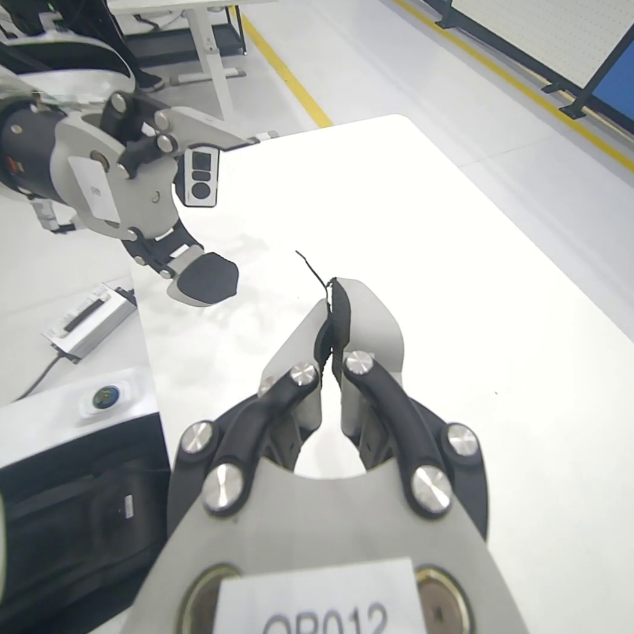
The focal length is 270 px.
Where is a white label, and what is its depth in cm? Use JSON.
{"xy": [373, 597], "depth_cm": 4.2}
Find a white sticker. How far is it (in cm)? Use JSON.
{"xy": [90, 177], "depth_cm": 16.5}
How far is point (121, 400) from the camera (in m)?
0.570
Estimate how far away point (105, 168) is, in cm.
16.1
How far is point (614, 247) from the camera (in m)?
1.277
